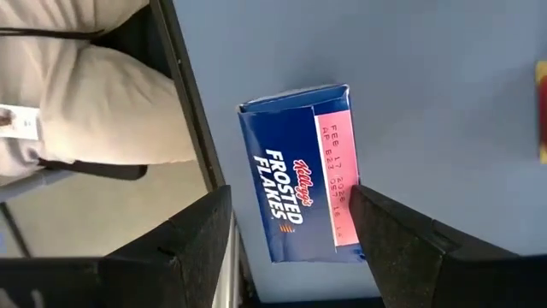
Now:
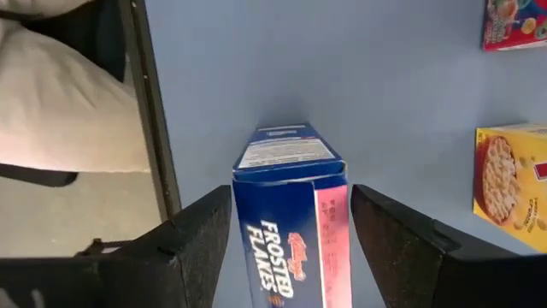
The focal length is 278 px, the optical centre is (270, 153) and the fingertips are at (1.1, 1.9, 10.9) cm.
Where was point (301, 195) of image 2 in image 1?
[302, 121]
